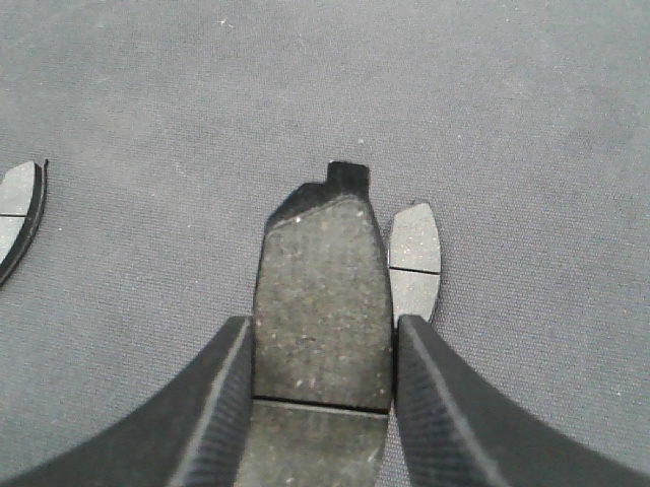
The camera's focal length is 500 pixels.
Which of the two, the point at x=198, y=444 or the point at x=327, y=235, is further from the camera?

The point at x=327, y=235, it's more distant.

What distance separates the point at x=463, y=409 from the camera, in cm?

About 7.7 cm.

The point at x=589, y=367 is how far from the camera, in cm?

The depth is 29.6 cm.

